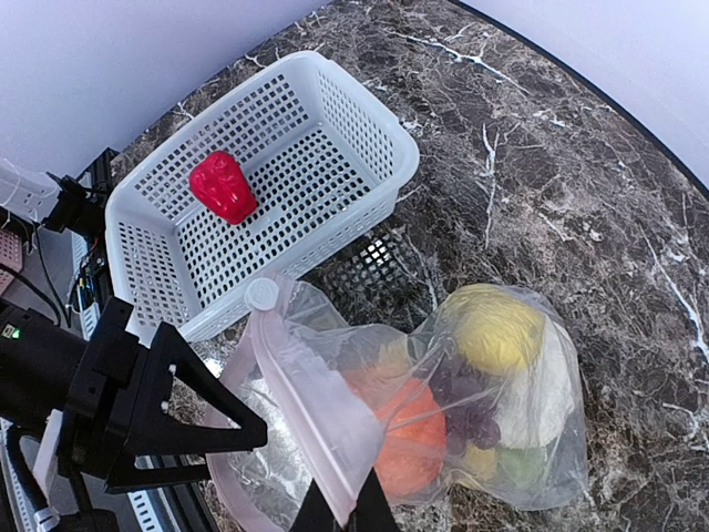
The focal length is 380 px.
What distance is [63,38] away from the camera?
0.461 metres

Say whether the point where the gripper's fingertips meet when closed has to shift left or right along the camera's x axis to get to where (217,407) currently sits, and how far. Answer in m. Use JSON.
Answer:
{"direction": "left", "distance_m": 0.066}

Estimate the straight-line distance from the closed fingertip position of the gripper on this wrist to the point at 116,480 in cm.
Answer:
14.6

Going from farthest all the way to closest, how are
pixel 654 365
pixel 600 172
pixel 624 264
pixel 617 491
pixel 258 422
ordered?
pixel 600 172 > pixel 624 264 > pixel 654 365 > pixel 617 491 > pixel 258 422

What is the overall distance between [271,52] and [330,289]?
0.484 metres

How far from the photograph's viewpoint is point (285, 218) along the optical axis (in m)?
0.461

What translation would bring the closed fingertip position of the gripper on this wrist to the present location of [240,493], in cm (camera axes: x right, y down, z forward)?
(-5.5, 6.8, 7.8)

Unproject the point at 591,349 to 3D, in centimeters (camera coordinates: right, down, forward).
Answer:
(24.2, 8.1, 31.2)

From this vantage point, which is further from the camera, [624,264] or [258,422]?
[624,264]

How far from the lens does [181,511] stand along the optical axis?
36.9cm

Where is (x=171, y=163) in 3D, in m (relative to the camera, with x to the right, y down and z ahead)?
(-0.229, -0.137, 0.456)

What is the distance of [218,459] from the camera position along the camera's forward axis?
184mm

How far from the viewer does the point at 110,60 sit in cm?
54.8

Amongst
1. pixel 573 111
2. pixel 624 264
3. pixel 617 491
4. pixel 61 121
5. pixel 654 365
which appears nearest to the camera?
pixel 617 491

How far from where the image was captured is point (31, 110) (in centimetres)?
52.3

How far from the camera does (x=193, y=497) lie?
0.373 m

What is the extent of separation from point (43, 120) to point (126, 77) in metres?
0.197

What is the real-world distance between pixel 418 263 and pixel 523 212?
13.1cm

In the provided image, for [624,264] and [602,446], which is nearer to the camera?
[602,446]

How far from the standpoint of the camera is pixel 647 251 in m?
0.321

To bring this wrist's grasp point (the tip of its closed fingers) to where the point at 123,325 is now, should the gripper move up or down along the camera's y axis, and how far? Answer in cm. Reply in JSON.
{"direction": "up", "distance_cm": 2.6}

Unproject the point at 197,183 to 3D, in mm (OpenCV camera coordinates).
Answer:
(-180, -103, 438)

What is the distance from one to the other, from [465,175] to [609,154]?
190 millimetres

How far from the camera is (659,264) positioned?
312 mm

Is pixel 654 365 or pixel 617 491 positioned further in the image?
pixel 654 365

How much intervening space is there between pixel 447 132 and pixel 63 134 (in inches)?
29.02

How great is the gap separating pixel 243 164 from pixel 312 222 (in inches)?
5.73
